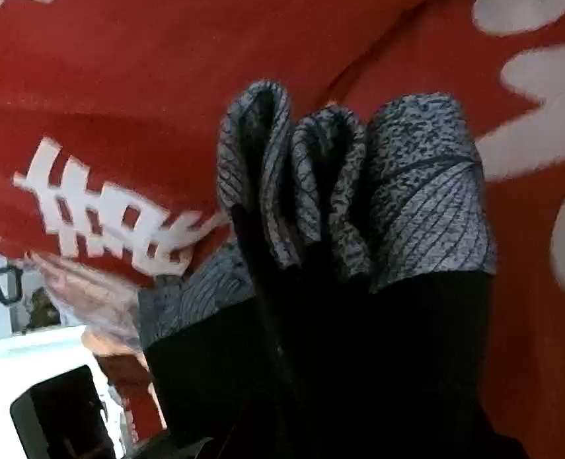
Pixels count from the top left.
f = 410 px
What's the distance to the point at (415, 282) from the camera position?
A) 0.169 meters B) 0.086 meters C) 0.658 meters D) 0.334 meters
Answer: B)
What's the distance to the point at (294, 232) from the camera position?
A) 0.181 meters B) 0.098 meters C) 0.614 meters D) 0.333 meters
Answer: B)
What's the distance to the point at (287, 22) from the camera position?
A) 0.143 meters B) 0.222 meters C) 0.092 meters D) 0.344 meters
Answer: B)
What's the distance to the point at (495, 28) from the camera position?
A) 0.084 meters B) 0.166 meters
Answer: B)
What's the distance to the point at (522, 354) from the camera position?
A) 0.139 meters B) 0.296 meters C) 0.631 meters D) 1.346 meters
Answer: A)
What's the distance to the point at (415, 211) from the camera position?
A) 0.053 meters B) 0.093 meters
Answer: B)
